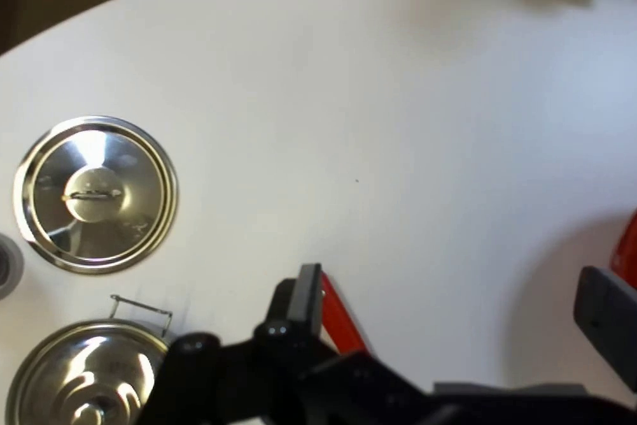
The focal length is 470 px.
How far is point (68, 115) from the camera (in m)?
0.309
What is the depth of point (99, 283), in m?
0.305
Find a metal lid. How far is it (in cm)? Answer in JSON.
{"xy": [94, 182], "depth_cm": 30.5}
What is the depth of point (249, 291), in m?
0.305
